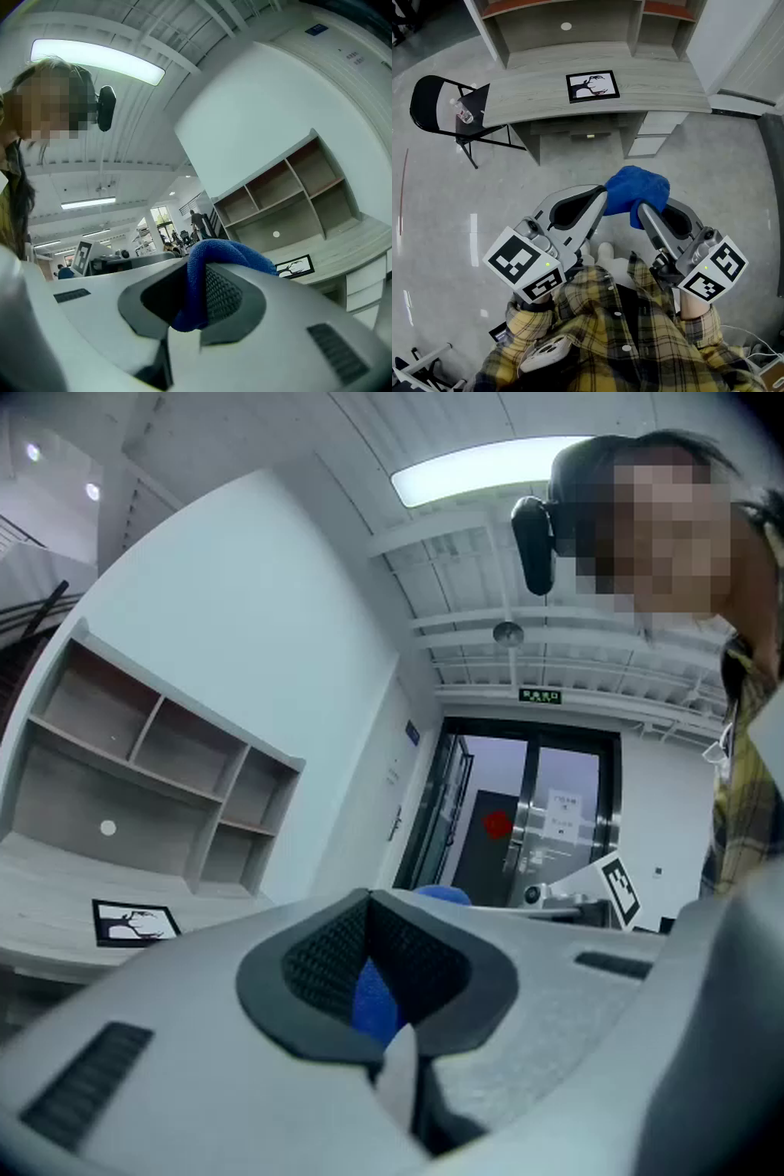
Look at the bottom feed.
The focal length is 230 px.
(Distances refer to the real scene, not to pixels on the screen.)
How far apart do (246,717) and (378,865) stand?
161.1 cm

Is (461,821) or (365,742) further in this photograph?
(461,821)

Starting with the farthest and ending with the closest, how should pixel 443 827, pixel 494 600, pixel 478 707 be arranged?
1. pixel 443 827
2. pixel 478 707
3. pixel 494 600

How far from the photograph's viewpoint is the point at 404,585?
4.987ft

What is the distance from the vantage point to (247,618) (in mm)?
688

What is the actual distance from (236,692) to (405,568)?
1597 mm

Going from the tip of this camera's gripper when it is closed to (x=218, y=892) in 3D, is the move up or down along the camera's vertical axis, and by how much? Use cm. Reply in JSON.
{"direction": "down", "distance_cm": 35.2}

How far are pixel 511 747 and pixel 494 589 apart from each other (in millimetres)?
1731

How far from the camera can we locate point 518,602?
1.36 metres

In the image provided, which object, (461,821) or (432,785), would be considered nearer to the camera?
(432,785)

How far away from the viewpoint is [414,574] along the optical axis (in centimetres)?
141.5

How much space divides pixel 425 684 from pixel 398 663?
0.51m

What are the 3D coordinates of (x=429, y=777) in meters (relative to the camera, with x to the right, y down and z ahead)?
(0.422, -0.077, 2.592)

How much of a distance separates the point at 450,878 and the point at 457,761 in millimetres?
1470

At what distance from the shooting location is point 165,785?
55.1 cm

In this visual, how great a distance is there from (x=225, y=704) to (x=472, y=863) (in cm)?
289.2

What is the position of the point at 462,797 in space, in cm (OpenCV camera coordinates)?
(90.6, 18.5, 290.2)

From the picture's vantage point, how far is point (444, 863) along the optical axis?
9.508 ft

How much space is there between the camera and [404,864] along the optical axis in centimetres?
243.2

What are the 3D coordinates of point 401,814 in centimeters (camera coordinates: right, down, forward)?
(9.6, 28.4, 219.1)

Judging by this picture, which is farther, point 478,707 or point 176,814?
point 478,707

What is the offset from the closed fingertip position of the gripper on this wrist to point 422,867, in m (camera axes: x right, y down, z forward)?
(0.353, 0.907, 2.470)

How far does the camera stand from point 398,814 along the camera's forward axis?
7.043 ft

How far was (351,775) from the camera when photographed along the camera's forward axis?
1.39 meters

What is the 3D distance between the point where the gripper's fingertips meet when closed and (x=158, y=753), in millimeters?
861

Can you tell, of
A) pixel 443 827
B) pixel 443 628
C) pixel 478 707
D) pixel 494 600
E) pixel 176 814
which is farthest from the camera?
pixel 443 827

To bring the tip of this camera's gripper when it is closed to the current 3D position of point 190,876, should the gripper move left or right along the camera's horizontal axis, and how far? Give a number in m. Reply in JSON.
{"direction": "left", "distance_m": 0.685}
